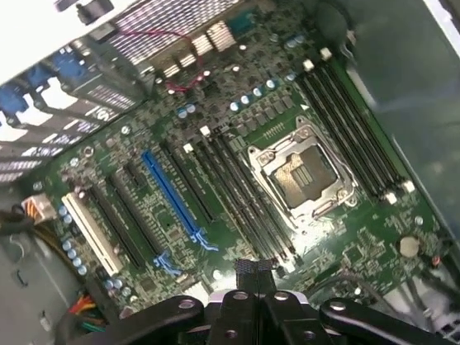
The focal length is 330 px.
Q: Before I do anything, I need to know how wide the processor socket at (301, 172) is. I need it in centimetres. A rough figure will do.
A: It's about 8 cm across.
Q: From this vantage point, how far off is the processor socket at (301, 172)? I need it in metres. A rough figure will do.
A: Its depth is about 0.32 m.
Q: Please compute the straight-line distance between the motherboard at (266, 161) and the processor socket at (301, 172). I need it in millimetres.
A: Looks like 37 mm.
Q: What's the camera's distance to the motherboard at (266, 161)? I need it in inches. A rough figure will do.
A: 12 in or so.
